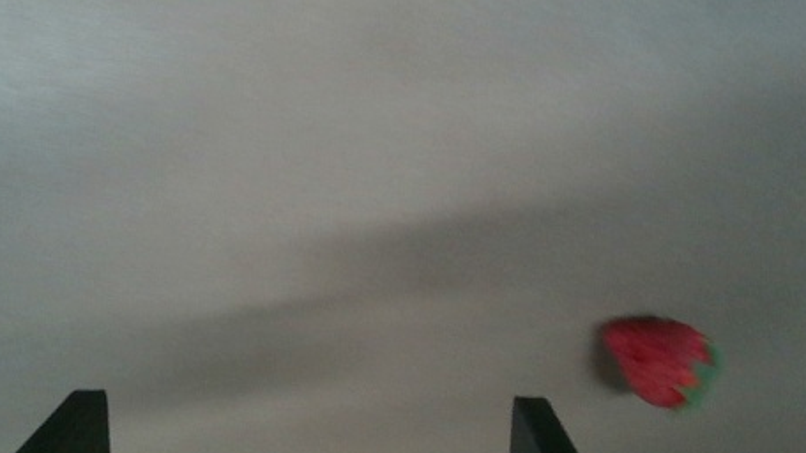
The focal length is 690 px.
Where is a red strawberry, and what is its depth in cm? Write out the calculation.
Pixel: (669, 361)
Edge pixels: (626, 377), (701, 333)
Size in the image = √((701 - 626)² + (377 - 333)²) = 87 px
Actual size ≈ 3.0 cm
Depth = focal length × actual size / size in the image = 690 × 3.0 / 87 = 23.8 cm
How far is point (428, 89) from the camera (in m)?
0.234
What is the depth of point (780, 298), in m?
0.252
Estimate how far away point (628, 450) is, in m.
0.263
